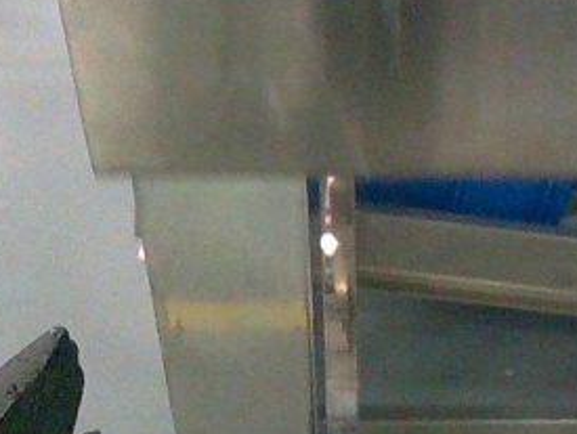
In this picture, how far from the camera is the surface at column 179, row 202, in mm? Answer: 208 mm
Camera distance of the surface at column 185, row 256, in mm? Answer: 217 mm
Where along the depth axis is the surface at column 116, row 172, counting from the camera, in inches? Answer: 7.4 in
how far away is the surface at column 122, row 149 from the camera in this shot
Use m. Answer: 0.184 m
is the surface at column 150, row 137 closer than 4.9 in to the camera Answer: no
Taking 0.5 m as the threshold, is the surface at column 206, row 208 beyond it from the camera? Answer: no
